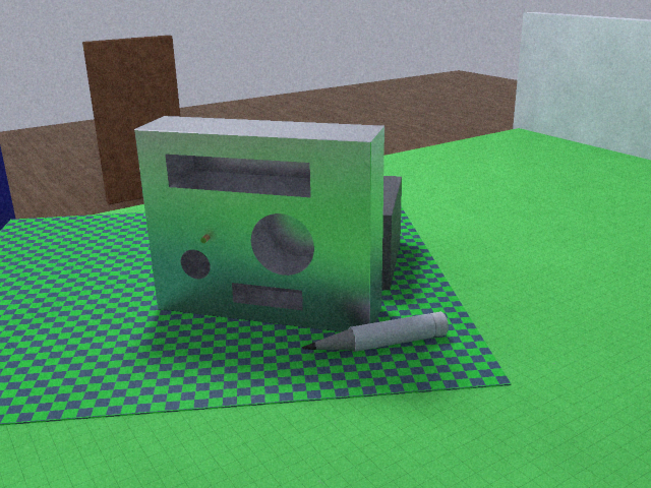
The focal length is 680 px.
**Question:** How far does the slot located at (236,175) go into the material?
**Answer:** Approx. 4.2 cm.

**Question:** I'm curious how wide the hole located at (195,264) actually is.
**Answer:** Approx. 2.4 cm.

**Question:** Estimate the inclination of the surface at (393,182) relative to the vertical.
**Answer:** Approx. 90 degrees.

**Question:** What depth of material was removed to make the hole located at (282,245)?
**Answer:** Approx. 3.4 cm.

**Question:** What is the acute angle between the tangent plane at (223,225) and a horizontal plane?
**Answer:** Approx. 90 degrees.

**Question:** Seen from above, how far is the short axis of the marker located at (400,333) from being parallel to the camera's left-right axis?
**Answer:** Approx. 73 degrees.

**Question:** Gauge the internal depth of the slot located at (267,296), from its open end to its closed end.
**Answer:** Approx. 2.6 cm.

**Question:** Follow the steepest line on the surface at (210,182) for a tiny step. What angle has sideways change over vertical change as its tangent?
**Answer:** Approx. 90 degrees.

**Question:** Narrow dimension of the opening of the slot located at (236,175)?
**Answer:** Approx. 2.4 cm.

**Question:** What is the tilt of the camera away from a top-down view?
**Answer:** Approx. 67 degrees.

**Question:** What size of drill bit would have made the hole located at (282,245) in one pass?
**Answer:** Approx. 4.7 cm.

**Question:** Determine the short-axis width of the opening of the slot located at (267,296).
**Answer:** Approx. 1.6 cm.

